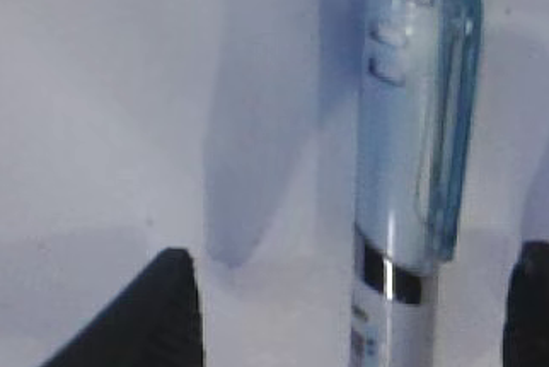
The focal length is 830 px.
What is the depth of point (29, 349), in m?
0.143
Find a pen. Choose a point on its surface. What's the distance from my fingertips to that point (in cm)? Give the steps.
Where the fingertips would meet: pixel (346, 269), depth ≈ 12.1 cm
Pen: pixel (421, 33), depth ≈ 10.9 cm
Ahead = object depth - fingertip depth = 10.9 - 12.1 = -1.2 cm
Right of the fingertips ≈ 1.0 cm
Down from the fingertips ≈ -3.3 cm
Distance = √(ahead² + right² + down²) = √((-1.2)² + 1.0² + (-3.3)²) = 3.7 cm
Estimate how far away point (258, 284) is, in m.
0.132
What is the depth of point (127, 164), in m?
0.128
